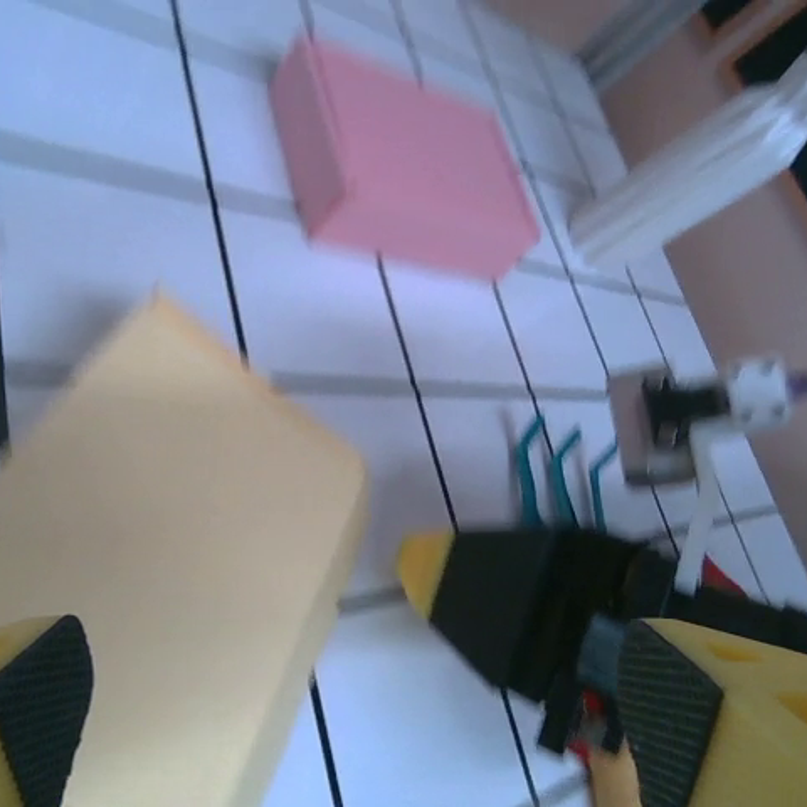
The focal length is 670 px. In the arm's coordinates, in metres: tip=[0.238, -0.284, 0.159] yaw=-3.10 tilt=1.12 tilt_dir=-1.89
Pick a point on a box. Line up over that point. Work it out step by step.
Box: at (130, 540)
Where the gripper would land: (92, 719)
Offset right in the picture ≈ 0.000 m
Offset up in the picture ≈ 0.048 m
Picture right, in the arm's axes = (cos(yaw), sin(yaw)) = (cos(-3.10), sin(-3.10)) = (-0.999, -0.042)
Picture up, in the arm's axes = (-sin(yaw), cos(yaw)) = (0.042, -0.999)
Move = offset right × picture right + offset up × picture up = 0.000 × (-0.999, -0.042) + 0.048 × (0.042, -0.999) = (0.002, -0.048) m
New position = tip + move = (0.238, -0.284) + (0.002, -0.048) = (0.240, -0.332) m
Length of the move = √(0.002² + (-0.048)²) = 0.048 m
Lined up before the move (within 0.02 m)? 0.048 ≥ 0.02, so no
